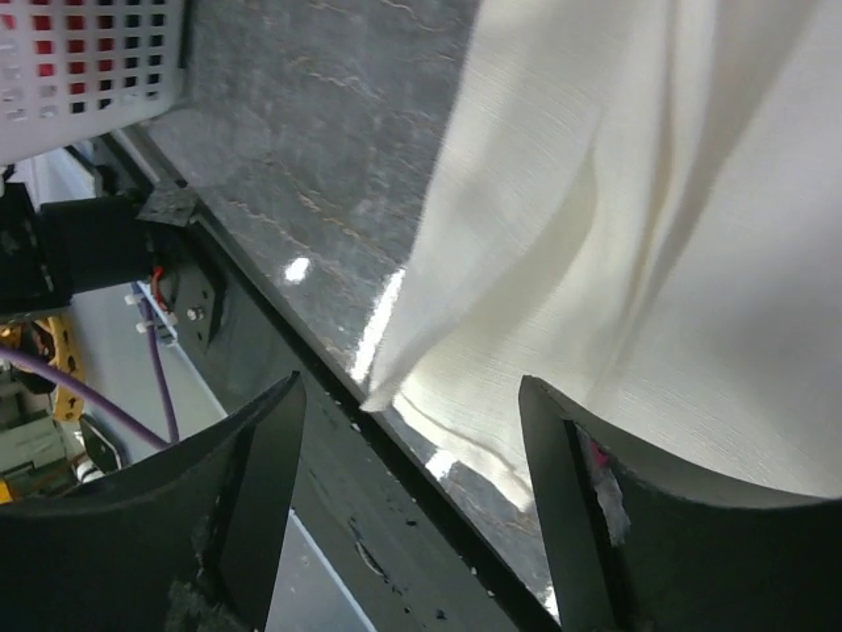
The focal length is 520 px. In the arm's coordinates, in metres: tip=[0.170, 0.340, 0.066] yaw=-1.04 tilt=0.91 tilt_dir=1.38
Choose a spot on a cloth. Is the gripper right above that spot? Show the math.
Cloth: pixel (629, 236)
Where the gripper would land: (515, 341)
Gap right in the image: about 0.036 m
Gap up in the image: about 0.042 m
Image right, in the arm's axes = (cos(yaw), sin(yaw)) = (cos(-1.04), sin(-1.04)) = (0.506, -0.862)
Image up, in the arm's axes = (-sin(yaw), cos(yaw)) = (0.862, 0.506)
Move = gap right * image right + gap up * image up = 0.036 * (0.506, -0.862) + 0.042 * (0.862, 0.506) = (0.054, -0.010) m
Target = tip + move = (0.170, 0.340) + (0.054, -0.010) = (0.224, 0.330) m
Length of the move = sqrt(0.054^2 + (-0.010)^2) = 0.055 m
Lined up (within 0.02 m)? 0.055 >= 0.02, so no
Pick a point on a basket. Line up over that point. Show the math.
Basket: pixel (88, 66)
Where the gripper would land: (515, 341)
Gap right in the image: about -0.203 m
Gap up in the image: about 0.105 m
Image right, in the arm's axes = (cos(yaw), sin(yaw)) = (cos(-1.04), sin(-1.04)) = (0.506, -0.862)
Image up, in the arm's axes = (-sin(yaw), cos(yaw)) = (0.862, 0.506)
Move = gap right * image right + gap up * image up = -0.203 * (0.506, -0.862) + 0.105 * (0.862, 0.506) = (-0.012, 0.228) m
Target = tip + move = (0.170, 0.340) + (-0.012, 0.228) = (0.158, 0.568) m
Length of the move = sqrt((-0.012)^2 + 0.228^2) = 0.228 m
Already lined up (within 0.02 m)? 0.228 >= 0.02, so no
